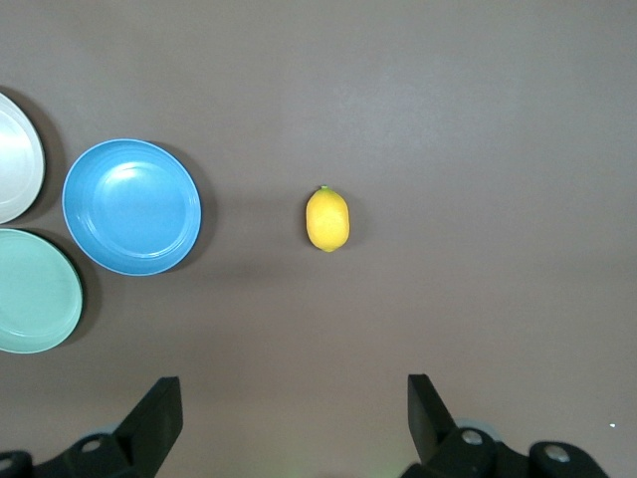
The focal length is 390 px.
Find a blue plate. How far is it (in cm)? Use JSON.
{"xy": [131, 206], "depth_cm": 56.7}
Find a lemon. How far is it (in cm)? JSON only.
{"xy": [325, 211], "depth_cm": 51.9}
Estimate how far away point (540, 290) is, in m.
0.597
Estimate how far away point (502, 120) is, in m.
0.544
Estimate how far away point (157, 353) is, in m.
0.622
